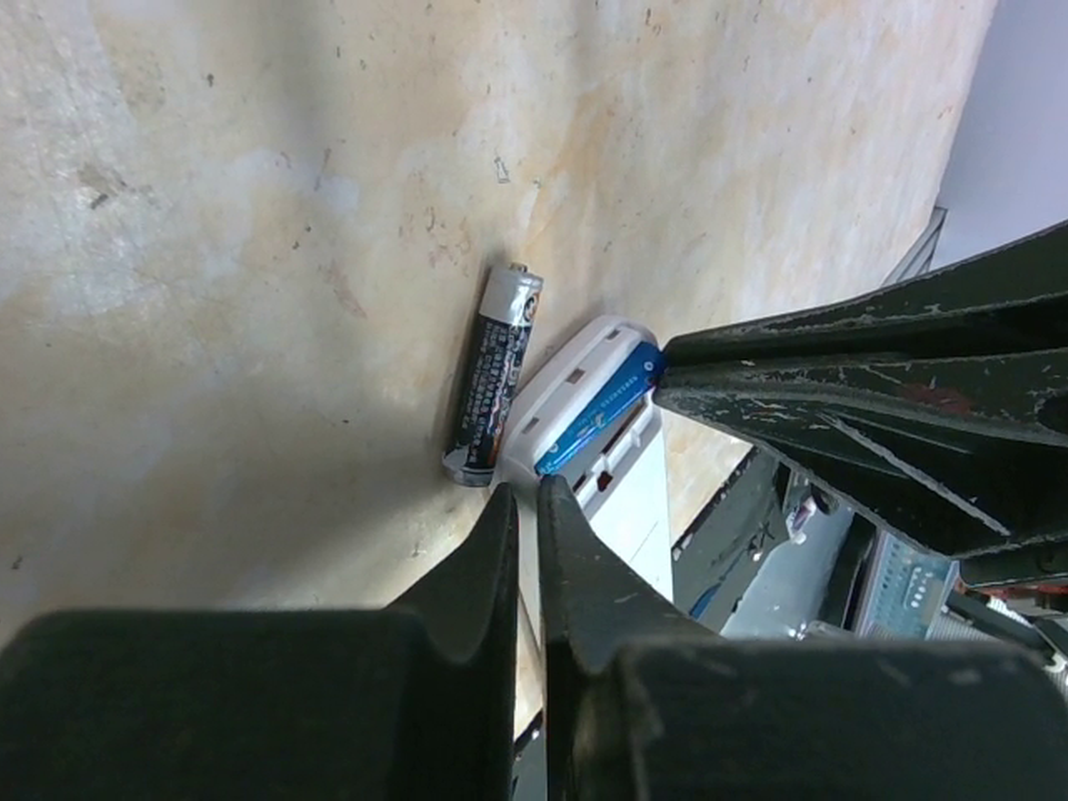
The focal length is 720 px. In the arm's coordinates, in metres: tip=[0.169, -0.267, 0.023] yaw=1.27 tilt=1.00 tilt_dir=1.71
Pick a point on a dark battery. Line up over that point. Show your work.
Dark battery: at (513, 287)
Spot straight below the gripper: (483, 473)
Error right in the image ≈ 0.000 m
Error up in the image ≈ 0.044 m
Image right, in the arm's axes = (cos(yaw), sin(yaw)) = (cos(1.27), sin(1.27)) = (0.296, 0.955)
Image up, in the arm's axes = (-sin(yaw), cos(yaw)) = (-0.955, 0.296)
Move = error right × image right + error up × image up = 0.000 × (0.296, 0.955) + 0.044 × (-0.955, 0.296) = (-0.042, 0.013) m
Goal = tip + move = (0.169, -0.267) + (-0.042, 0.013) = (0.127, -0.254) m
Length of the move = √((-0.042)² + 0.013²) = 0.044 m
Already lined up (within 0.02 m)? 0.044 ≥ 0.02, so no
